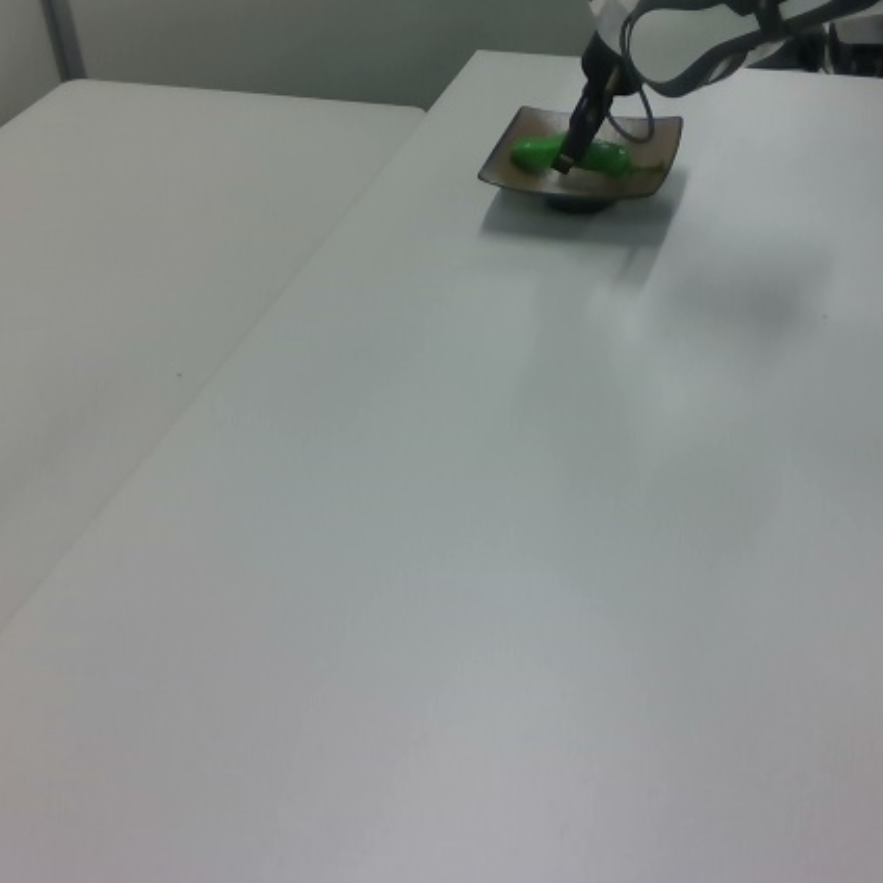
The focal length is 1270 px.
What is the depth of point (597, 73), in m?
1.371
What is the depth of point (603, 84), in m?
1.374
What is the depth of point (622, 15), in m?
1.303
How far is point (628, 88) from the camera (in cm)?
137.5
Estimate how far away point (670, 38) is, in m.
1.168
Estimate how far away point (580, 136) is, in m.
1.396
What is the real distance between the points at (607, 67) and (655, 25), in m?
0.184
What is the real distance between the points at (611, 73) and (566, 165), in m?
0.131
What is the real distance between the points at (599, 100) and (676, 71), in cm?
21.5
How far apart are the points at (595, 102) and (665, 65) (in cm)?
21.3
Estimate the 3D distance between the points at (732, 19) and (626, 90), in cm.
25.4
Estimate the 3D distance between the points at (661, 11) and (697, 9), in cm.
3.6
